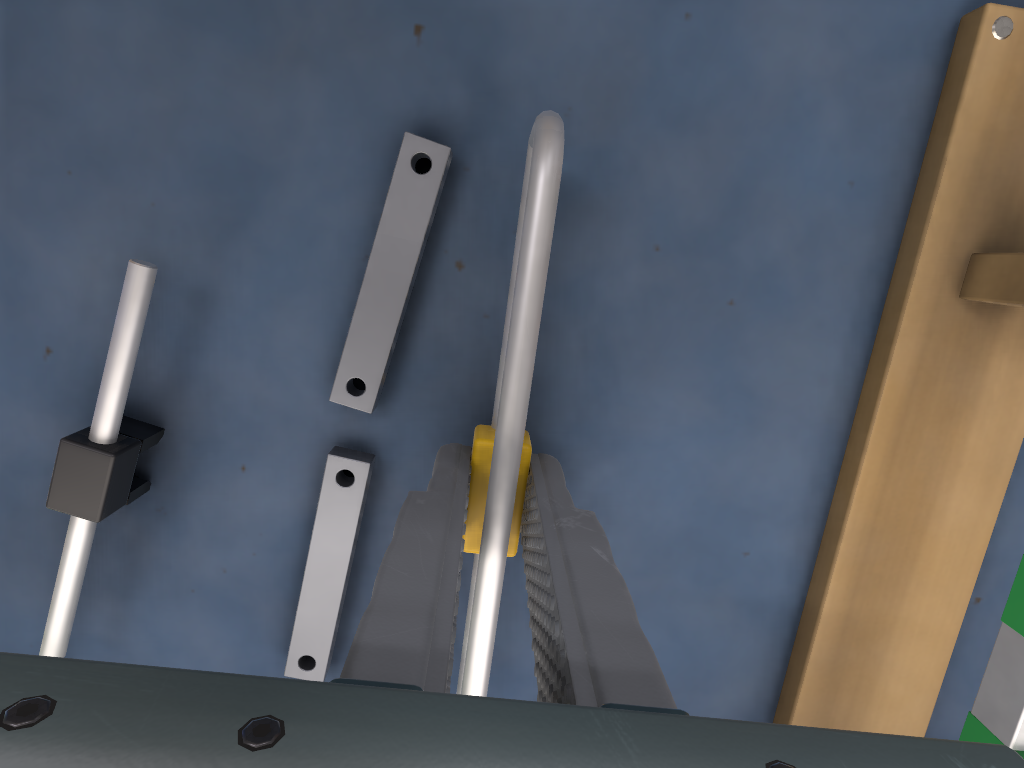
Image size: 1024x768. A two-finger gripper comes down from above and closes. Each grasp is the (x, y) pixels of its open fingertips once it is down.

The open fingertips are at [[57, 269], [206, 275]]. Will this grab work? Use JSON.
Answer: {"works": false, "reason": "off_balance"}

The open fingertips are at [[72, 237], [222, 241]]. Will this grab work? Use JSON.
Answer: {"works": false, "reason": "off_balance"}

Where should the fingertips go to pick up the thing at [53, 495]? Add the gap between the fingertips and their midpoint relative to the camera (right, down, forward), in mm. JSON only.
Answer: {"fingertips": [[98, 367], [184, 394]], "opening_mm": 30, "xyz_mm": [-132, -1, 208]}

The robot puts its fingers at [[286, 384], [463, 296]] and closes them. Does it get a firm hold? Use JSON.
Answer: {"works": false, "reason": "blocked"}

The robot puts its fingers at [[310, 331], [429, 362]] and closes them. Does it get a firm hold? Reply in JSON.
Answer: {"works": true}

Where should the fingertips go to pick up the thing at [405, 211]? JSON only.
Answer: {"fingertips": [[351, 246], [445, 260]]}

